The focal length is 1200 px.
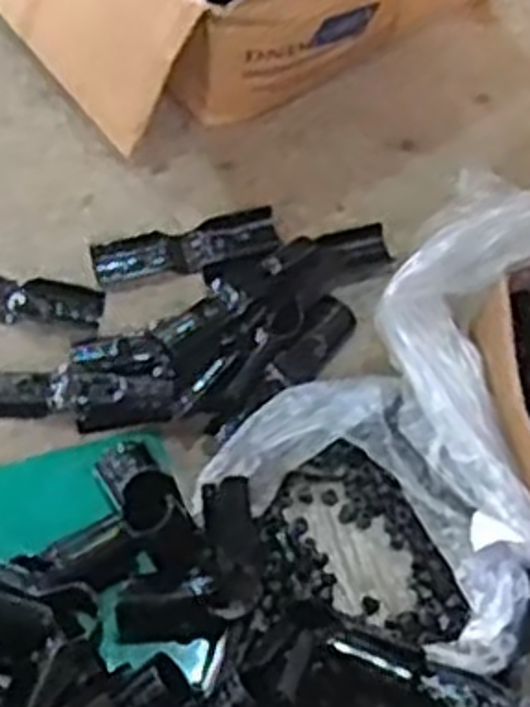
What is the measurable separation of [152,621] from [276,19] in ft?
1.303

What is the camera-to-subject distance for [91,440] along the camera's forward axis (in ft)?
2.497

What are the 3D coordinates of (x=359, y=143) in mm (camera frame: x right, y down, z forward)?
(68, -154, 875)

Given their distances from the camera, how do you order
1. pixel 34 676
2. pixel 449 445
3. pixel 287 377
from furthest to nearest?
pixel 287 377
pixel 449 445
pixel 34 676

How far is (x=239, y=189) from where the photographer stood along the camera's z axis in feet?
2.798

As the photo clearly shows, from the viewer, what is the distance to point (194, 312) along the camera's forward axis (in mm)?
769

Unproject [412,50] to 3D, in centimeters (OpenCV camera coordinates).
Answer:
(11.2, -23.1, 91.3)

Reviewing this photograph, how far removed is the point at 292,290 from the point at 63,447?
0.178 meters

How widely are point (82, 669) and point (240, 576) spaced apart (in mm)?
107

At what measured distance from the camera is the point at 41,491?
0.746m

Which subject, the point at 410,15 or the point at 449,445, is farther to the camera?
the point at 410,15

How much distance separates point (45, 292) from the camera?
79.6cm

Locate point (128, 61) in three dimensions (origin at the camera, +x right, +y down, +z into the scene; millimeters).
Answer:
(-94, -200, 814)

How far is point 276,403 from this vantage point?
28.95 inches

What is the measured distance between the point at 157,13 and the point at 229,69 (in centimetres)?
6.6

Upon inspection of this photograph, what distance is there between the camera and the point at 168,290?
2.639 feet

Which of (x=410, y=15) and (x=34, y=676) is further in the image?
(x=410, y=15)

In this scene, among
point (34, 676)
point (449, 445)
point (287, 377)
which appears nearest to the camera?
point (34, 676)

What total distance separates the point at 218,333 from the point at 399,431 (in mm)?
132

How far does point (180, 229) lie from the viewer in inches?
32.34

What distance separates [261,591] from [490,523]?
135 millimetres

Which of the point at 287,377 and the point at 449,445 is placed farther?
the point at 287,377

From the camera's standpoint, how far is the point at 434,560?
0.721m
